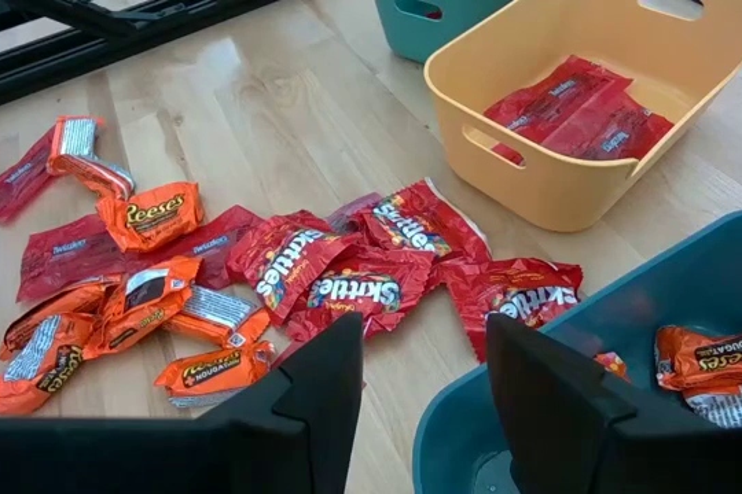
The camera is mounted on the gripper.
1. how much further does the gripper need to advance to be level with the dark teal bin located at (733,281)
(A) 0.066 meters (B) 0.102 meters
B
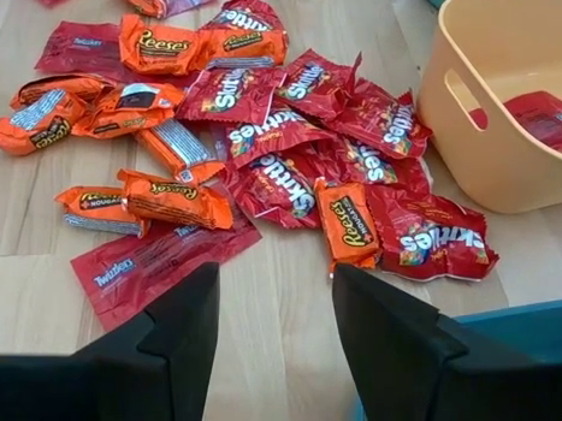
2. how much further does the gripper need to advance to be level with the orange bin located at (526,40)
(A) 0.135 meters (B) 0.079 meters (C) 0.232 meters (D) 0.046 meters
C
